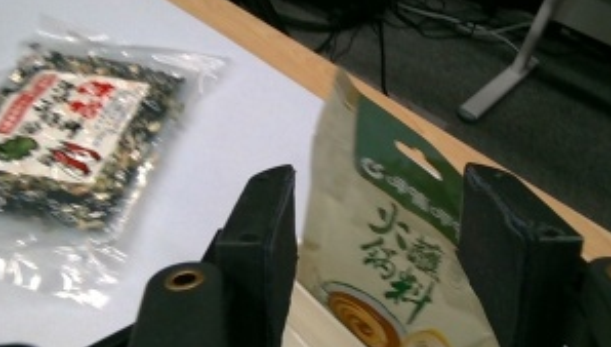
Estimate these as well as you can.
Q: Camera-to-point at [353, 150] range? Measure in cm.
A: 20.1
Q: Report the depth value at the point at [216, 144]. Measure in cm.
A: 39.6
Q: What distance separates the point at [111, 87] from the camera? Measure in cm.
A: 41.3
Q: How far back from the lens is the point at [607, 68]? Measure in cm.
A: 176.1
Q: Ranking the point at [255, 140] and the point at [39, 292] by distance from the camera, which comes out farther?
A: point at [255, 140]
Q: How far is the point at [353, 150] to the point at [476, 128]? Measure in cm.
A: 138.3
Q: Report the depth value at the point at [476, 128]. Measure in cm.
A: 146.0
